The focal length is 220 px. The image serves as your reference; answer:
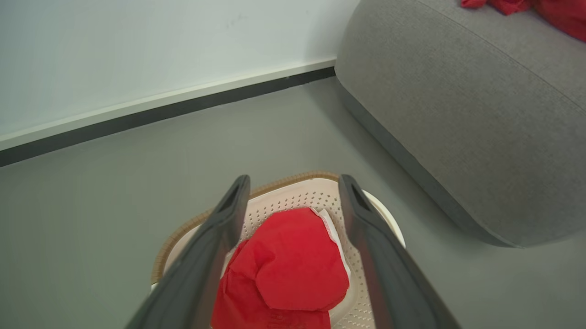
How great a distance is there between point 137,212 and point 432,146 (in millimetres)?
569

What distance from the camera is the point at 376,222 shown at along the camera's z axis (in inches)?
3.30

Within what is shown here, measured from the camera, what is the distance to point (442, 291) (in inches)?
15.81

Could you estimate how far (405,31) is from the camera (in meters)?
0.375

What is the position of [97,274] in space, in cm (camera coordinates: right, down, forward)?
(-33.1, 17.0, 34.9)

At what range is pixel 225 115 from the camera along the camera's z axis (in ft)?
1.884

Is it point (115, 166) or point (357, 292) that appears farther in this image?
point (115, 166)

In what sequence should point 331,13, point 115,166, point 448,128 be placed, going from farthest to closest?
point 331,13 → point 115,166 → point 448,128

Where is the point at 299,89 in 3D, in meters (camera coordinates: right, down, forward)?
(0.013, -0.258, 0.670)

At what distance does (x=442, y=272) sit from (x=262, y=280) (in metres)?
0.355

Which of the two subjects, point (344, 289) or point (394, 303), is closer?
point (394, 303)

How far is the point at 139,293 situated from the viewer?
13.66 inches

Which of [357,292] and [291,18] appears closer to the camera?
[357,292]

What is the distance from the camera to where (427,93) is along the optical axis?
1.227 feet

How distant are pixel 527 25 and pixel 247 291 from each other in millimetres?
576

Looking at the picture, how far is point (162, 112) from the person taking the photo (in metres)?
0.518

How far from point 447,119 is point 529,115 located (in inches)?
4.04

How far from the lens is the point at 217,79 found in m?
0.534

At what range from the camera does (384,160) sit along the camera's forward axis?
1.863 feet

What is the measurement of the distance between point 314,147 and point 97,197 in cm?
47.6

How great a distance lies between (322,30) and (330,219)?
496 millimetres

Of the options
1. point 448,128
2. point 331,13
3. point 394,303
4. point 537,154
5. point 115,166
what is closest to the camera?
point 394,303

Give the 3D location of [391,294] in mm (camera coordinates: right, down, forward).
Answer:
(28, 35, 63)
